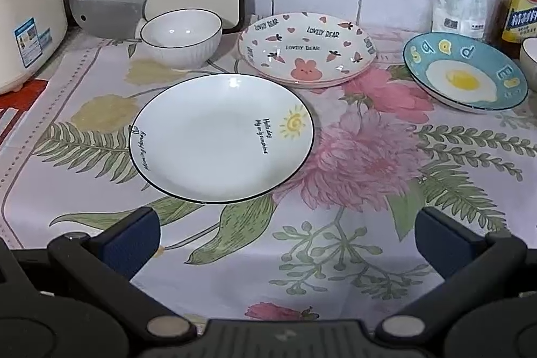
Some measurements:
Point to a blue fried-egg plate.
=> (465, 78)
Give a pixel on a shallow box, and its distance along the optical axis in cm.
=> I can't see the shallow box here.
